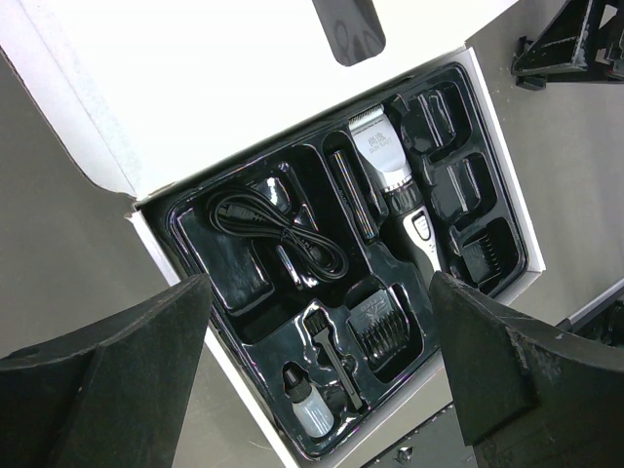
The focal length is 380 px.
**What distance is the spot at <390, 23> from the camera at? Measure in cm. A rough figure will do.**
About 25 cm.

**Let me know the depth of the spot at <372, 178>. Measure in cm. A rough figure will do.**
About 27 cm.

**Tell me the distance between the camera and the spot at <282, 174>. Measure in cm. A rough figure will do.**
About 27 cm.

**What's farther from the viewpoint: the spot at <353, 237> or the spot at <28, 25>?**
The spot at <353, 237>.

